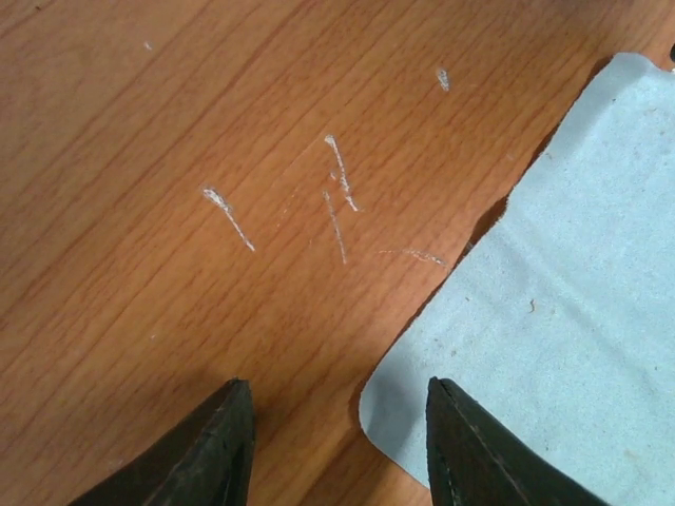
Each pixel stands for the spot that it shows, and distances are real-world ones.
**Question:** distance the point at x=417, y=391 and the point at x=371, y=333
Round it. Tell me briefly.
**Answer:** Best guess: 2 cm.

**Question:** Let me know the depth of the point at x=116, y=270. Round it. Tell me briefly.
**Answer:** About 10 cm.

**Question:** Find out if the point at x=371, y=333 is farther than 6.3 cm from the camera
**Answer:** Yes.

